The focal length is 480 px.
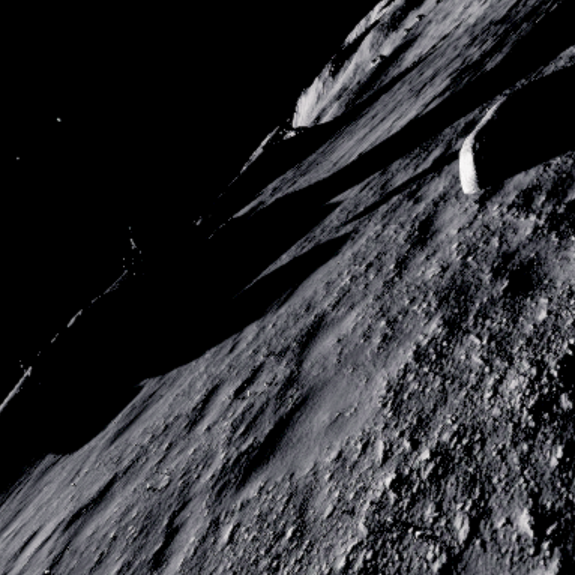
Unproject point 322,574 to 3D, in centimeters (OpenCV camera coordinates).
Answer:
(23, 173, 313)

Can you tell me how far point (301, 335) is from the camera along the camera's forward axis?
677 centimetres

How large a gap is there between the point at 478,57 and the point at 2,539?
769 inches

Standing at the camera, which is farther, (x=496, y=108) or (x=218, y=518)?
(x=496, y=108)

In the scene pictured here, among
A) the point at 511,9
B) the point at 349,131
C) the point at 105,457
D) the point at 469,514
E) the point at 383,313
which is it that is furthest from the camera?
the point at 349,131

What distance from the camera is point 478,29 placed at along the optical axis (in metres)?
26.4

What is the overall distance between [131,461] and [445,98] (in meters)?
13.1

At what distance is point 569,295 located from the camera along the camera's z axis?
10.8ft

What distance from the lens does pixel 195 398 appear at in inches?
318

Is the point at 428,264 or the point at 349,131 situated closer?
the point at 428,264

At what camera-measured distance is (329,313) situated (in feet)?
21.7

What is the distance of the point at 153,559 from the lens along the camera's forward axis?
4.97 m

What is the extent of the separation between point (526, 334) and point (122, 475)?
6534 millimetres

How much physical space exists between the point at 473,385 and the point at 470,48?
22.3m

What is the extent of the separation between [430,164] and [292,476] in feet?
22.5

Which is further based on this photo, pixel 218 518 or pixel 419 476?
pixel 218 518

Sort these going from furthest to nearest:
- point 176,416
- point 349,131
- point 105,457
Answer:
1. point 349,131
2. point 105,457
3. point 176,416

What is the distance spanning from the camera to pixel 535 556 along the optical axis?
2.21 m

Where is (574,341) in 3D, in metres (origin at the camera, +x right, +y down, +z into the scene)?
(1.81, 0.33, 2.95)

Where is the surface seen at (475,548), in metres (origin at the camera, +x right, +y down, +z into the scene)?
(0.94, 1.27, 2.46)

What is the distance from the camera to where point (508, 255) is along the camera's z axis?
4.31 m

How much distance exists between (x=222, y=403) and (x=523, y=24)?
16.4 meters

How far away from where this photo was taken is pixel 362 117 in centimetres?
3368
